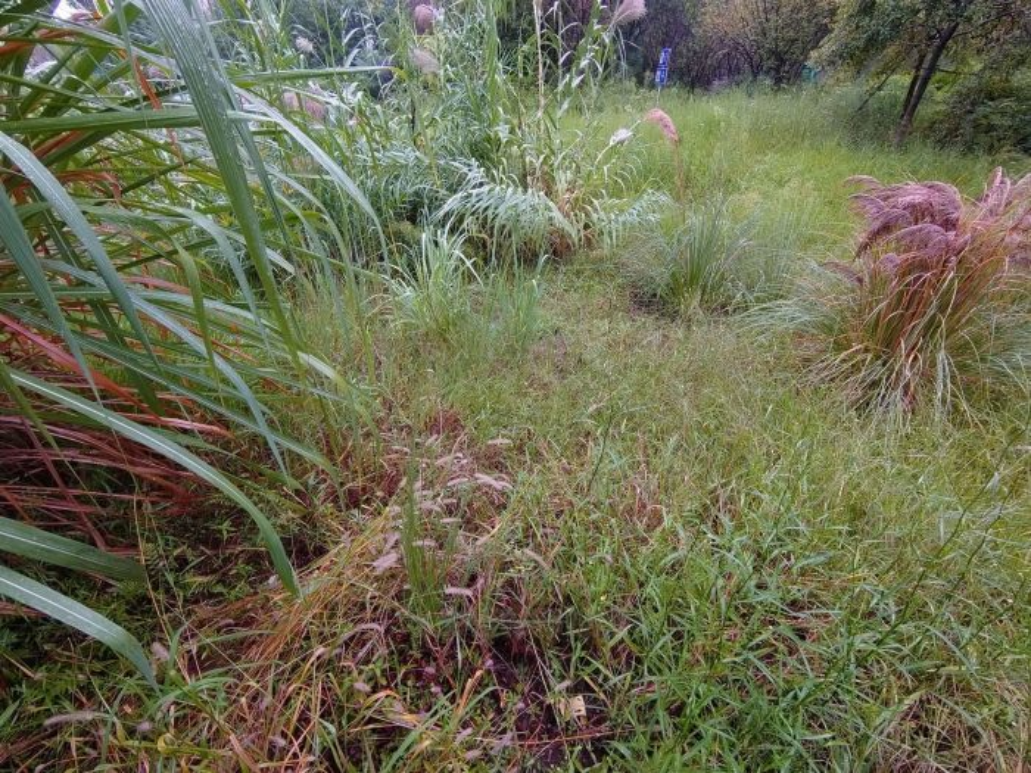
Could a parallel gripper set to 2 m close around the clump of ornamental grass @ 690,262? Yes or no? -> Yes
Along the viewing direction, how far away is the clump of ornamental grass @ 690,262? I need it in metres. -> 3.76 m
